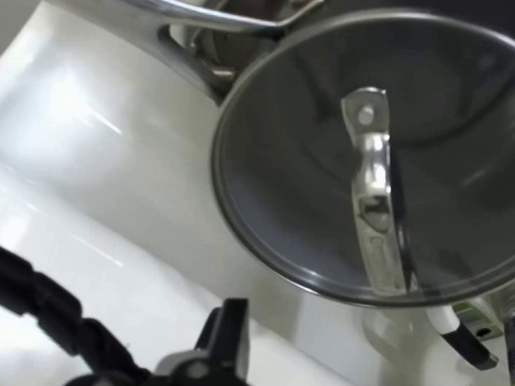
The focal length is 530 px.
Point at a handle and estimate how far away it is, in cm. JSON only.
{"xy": [365, 106], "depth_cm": 20.3}
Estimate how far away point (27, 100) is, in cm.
35.0
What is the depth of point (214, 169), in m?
0.248
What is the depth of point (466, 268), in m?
0.273
